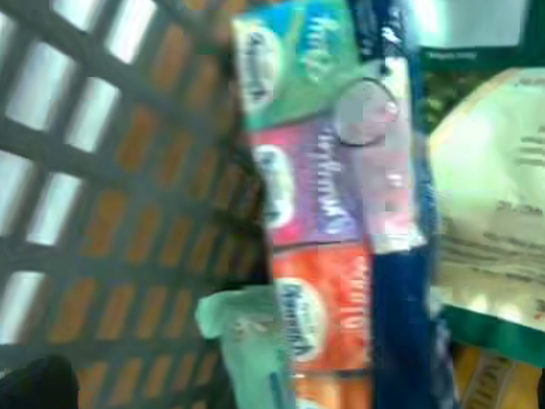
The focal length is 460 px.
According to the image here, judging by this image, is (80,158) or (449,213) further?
(449,213)

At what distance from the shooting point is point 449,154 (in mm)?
205

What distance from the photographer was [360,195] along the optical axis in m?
0.176

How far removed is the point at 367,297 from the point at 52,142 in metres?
0.125

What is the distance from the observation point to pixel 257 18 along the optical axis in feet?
0.660

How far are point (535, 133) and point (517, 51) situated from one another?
0.128ft

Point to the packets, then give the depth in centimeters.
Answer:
(318, 247), 18.6 centimeters

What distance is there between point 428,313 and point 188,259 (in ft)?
0.410

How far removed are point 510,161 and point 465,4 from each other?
0.079 metres

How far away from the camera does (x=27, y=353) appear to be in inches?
6.81

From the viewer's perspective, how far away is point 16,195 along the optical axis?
0.154m

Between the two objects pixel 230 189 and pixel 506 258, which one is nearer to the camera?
pixel 506 258

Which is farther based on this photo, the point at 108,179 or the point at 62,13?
the point at 108,179

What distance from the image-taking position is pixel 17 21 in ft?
0.462

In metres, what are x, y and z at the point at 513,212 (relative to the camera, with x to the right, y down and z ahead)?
(0.104, 0.003, 0.186)

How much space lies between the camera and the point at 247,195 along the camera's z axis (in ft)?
0.885

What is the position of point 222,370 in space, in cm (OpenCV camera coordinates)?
(-3.0, 10.2, 28.1)

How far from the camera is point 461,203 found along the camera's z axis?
0.201m
